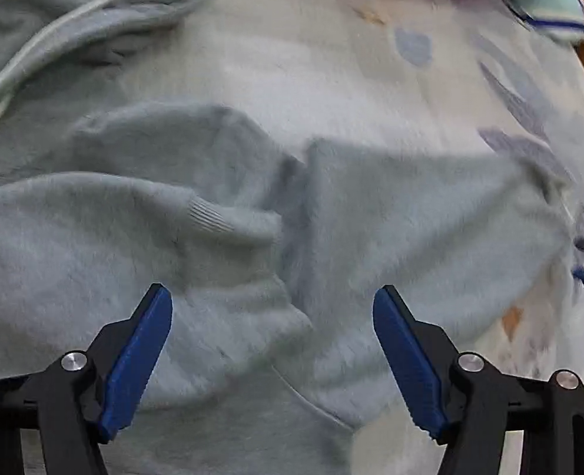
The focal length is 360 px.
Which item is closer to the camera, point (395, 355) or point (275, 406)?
point (395, 355)

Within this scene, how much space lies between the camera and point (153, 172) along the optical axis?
20.4 cm

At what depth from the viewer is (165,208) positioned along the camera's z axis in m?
0.185

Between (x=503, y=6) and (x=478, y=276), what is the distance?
23.90 inches

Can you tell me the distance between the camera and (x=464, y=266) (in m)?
0.295

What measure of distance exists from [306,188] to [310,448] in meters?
0.176

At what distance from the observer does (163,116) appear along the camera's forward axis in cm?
21.2

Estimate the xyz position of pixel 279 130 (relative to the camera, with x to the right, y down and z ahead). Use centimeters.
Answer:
(-0.9, -7.5, 24.7)

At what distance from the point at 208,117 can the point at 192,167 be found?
0.124ft

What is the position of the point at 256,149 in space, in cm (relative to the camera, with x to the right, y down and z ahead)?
(-2.3, -5.9, 23.6)

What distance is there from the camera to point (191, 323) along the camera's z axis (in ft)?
0.643

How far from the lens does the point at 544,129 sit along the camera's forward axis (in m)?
0.444

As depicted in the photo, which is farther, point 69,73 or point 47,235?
point 69,73

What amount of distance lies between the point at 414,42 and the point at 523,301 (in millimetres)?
309

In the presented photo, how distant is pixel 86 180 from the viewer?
172 millimetres

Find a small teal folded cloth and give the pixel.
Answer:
[560, 6]

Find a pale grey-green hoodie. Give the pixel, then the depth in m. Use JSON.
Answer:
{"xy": [49, 241], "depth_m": 0.161}

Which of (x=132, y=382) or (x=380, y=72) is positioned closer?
(x=132, y=382)

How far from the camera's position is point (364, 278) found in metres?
0.249
